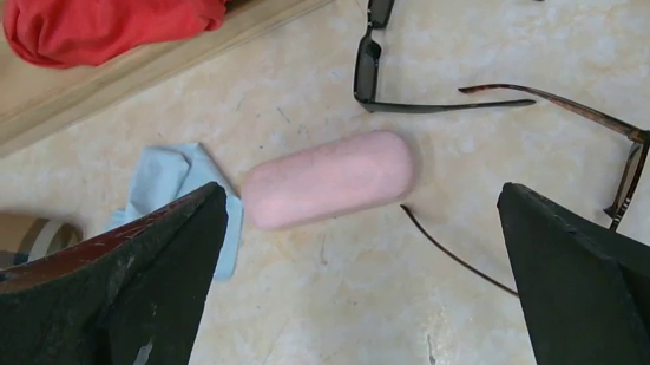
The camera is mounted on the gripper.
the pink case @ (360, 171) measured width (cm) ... 6.0
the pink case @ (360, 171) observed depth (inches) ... 15.1
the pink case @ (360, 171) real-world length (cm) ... 15.6
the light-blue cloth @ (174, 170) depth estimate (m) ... 0.477
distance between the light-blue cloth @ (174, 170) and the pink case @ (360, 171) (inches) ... 8.6
